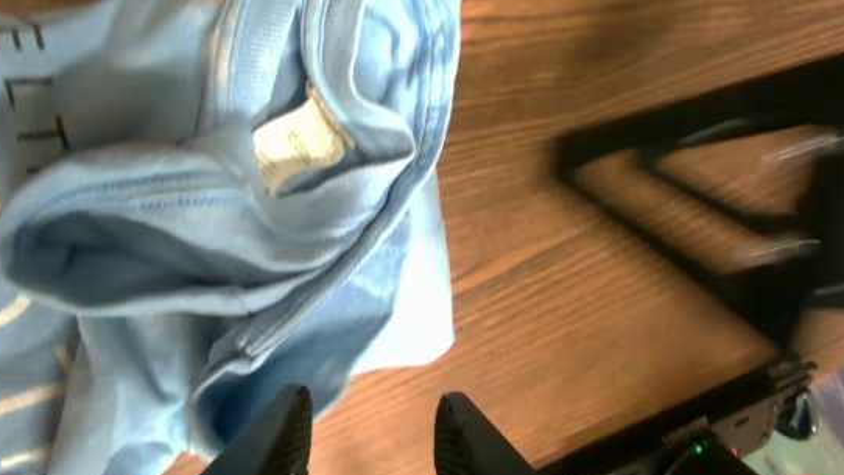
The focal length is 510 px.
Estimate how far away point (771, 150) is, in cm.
32.5
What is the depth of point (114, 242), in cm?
16.5
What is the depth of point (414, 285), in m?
0.23
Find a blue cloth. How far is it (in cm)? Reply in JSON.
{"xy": [128, 282], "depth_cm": 16.3}
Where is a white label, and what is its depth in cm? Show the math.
Location: (301, 142)
Opposite edges: (279, 118), (310, 169)
Apparent size = √((310 - 279)² + (169 - 118)²) = 60 px
Real size ≈ 2.1 cm
Distance from the camera = focal length · real size / apparent size = 510 · 2.1 / 60 = 17.9 cm
